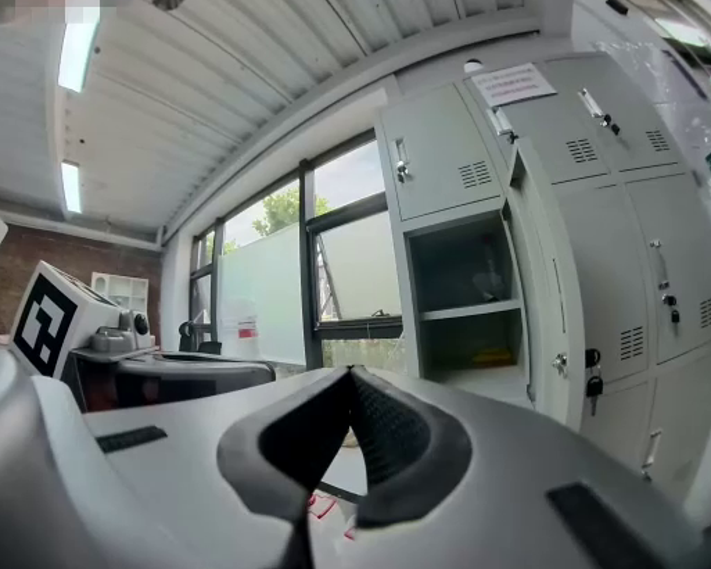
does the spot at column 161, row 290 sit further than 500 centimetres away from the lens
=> no
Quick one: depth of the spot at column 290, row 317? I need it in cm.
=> around 169.5 centimetres
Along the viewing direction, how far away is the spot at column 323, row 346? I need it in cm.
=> around 159.5 centimetres
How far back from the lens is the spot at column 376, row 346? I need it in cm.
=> around 146.1 centimetres
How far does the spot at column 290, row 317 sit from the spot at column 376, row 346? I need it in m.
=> around 0.740 metres
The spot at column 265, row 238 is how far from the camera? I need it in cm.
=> around 193.5 centimetres
